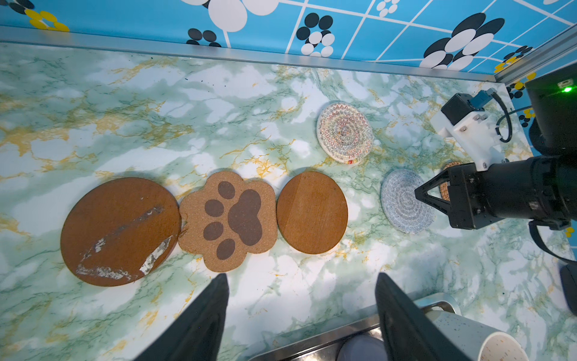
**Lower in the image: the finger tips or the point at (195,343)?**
The point at (195,343).

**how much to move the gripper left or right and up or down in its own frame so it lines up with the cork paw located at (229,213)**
Left 9.1 cm, down 8.3 cm.

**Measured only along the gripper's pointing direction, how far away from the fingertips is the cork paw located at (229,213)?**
15.3 cm.

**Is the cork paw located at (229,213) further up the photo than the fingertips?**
Yes.

